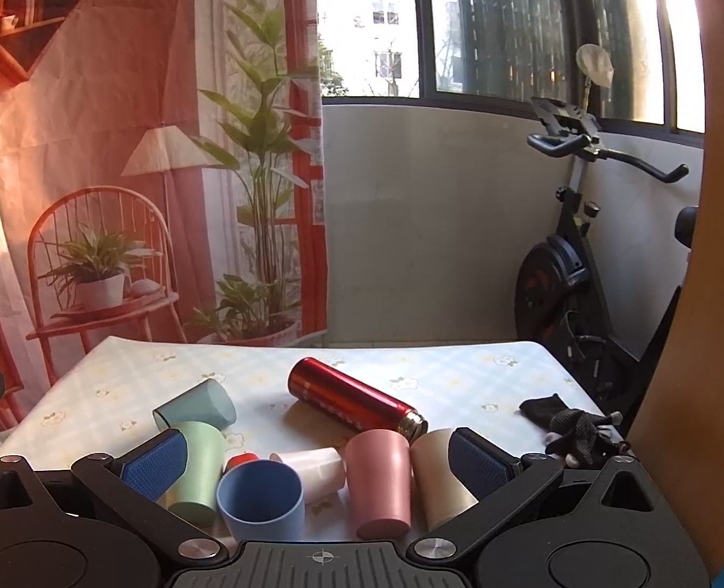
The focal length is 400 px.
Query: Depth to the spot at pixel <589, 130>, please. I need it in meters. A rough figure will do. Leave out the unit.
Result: 1.10
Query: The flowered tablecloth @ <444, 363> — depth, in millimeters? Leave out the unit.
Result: 668
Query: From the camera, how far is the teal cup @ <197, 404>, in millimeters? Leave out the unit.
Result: 449
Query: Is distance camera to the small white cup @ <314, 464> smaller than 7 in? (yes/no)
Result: no
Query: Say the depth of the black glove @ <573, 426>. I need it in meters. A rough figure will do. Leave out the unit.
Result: 0.46
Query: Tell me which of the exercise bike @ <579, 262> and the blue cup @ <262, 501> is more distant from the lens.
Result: exercise bike
